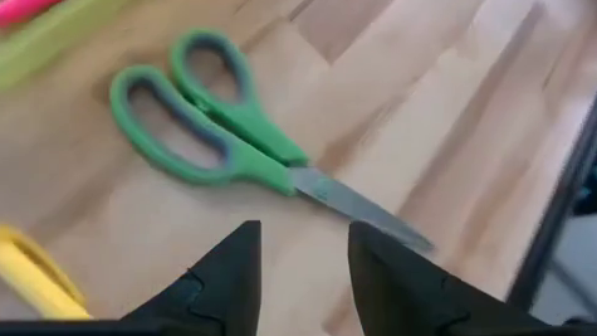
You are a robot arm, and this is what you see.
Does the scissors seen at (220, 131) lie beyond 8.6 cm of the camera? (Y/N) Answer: Y
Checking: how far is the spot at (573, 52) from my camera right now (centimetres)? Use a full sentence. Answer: The camera depth at the spot at (573, 52) is 36.9 cm.
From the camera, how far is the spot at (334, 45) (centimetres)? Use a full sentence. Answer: The estimated depth of the spot at (334, 45) from the camera is 25.6 cm.
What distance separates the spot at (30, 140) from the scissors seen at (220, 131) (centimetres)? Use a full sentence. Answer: The estimated distance from the scissors seen at (220, 131) to the spot at (30, 140) is 8.5 cm.
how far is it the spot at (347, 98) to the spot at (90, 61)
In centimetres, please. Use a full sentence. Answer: The distance from the spot at (347, 98) to the spot at (90, 61) is 14.3 cm.
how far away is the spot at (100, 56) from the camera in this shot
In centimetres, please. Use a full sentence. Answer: The spot at (100, 56) lies at roughly 19.3 cm from the camera.
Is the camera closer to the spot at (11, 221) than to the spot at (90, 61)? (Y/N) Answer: Y
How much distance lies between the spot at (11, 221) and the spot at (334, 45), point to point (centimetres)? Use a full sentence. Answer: Taking depth into account, the spot at (11, 221) and the spot at (334, 45) are 19.7 cm apart.
